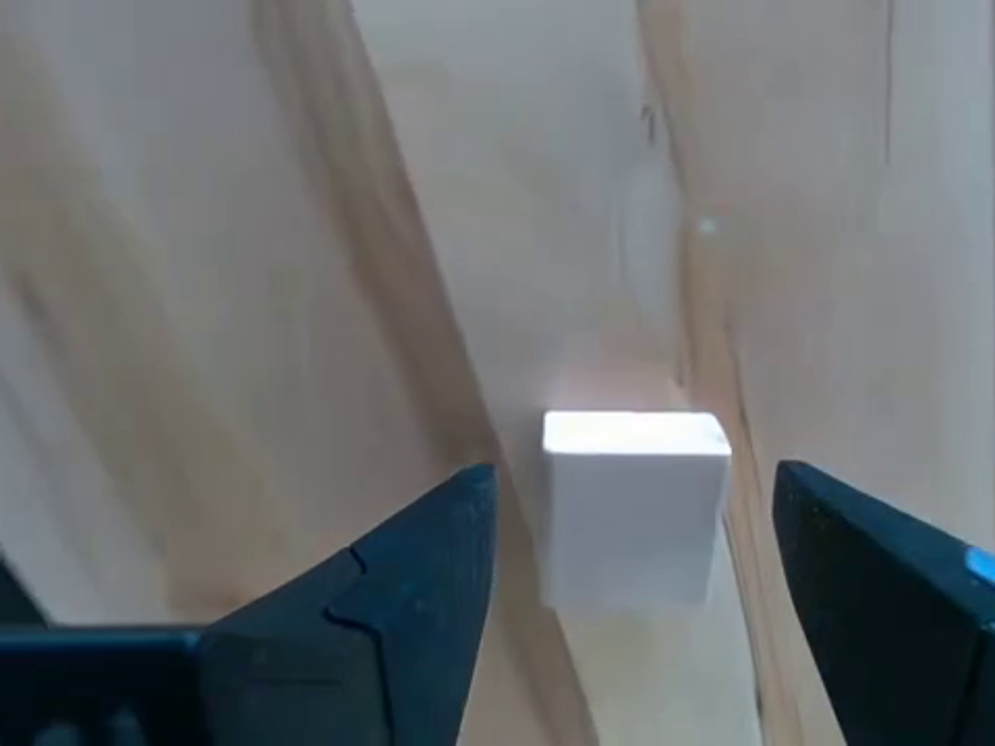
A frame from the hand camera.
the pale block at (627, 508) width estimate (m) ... 0.028
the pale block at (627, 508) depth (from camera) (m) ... 0.110
